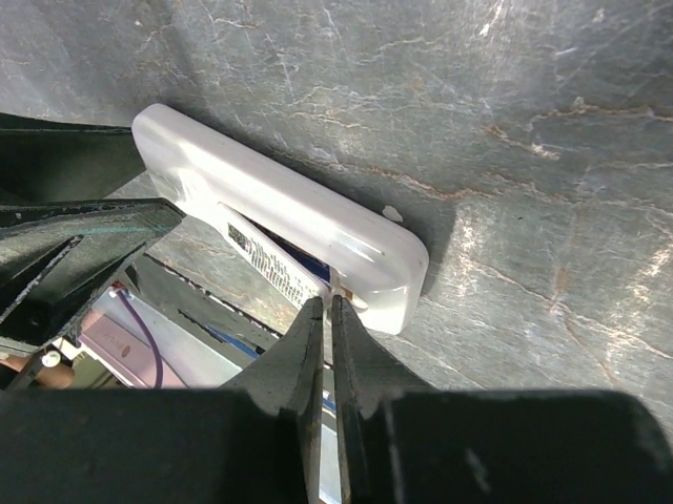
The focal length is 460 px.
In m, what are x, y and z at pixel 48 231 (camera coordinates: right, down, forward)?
(-0.102, -0.007, 0.158)

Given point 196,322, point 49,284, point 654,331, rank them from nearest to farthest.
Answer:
point 654,331 < point 49,284 < point 196,322

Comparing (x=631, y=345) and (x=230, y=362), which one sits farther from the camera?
(x=230, y=362)

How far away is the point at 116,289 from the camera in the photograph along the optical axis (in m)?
0.526

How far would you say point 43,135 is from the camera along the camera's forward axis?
18.1cm

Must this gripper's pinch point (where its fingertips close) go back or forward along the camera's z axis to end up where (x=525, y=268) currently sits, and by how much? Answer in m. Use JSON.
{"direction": "back", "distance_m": 0.020}

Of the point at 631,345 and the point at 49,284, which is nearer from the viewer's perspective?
the point at 631,345

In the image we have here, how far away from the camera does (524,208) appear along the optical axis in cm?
11.6

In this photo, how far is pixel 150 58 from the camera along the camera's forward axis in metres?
0.170

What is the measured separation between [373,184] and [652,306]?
8.2cm

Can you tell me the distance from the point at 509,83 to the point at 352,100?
1.73 inches

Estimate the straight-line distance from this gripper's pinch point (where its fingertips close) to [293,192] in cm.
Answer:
3.9

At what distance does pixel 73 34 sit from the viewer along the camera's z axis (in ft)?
0.632

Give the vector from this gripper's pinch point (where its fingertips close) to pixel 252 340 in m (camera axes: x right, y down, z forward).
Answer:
(-0.061, 0.051, 0.198)

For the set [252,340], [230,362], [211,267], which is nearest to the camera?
[211,267]

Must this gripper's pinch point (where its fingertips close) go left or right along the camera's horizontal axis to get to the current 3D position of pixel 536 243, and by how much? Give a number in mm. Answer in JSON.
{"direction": "right", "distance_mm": 56}

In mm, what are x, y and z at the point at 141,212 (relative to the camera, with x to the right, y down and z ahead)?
(-74, -15, 170)

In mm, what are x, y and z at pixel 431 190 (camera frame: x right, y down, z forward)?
(27, -18, 131)

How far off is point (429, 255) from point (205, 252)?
6.69 inches

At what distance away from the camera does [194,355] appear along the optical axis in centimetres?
52.7

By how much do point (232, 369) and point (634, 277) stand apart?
40.0 cm

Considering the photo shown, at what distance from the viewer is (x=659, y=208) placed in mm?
95

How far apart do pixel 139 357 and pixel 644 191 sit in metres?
0.753

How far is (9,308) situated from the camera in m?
0.167

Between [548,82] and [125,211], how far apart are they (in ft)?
0.472

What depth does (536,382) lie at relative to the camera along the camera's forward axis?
165 millimetres

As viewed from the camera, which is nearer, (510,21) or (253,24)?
(510,21)
